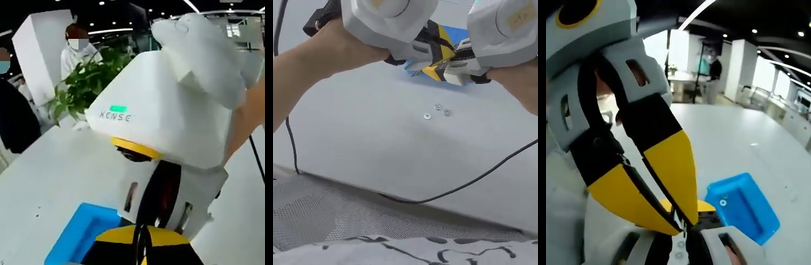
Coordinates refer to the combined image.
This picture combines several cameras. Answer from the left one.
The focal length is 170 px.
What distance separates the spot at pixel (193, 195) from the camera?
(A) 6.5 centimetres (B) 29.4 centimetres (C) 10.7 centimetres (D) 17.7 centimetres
(C) 10.7 centimetres

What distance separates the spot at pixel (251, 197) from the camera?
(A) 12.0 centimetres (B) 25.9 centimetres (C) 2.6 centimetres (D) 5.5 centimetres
(B) 25.9 centimetres

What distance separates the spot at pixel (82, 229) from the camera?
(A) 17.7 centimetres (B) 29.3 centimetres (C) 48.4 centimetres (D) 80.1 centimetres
(B) 29.3 centimetres

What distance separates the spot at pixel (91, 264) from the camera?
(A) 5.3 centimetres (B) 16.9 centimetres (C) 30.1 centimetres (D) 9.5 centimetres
(A) 5.3 centimetres

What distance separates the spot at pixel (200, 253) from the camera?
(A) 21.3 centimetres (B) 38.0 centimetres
(A) 21.3 centimetres

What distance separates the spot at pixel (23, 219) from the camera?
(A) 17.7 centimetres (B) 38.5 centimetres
(B) 38.5 centimetres

